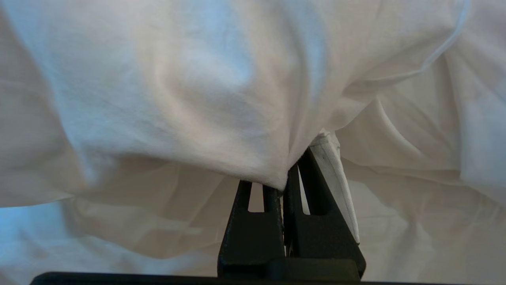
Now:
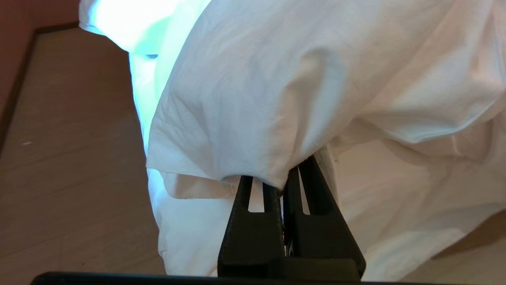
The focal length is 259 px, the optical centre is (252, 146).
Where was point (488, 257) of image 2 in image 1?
out of view
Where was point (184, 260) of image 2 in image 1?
out of view
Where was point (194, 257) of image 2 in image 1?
out of view
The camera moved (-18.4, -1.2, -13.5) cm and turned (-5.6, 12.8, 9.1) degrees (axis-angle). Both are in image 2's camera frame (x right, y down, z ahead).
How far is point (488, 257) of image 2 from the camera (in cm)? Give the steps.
Same point in image 1: out of view, so can't triangulate
Depth ≈ 75.4 cm
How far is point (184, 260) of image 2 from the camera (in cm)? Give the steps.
Same point in image 1: out of view, so can't triangulate
Depth ≈ 27.7 cm
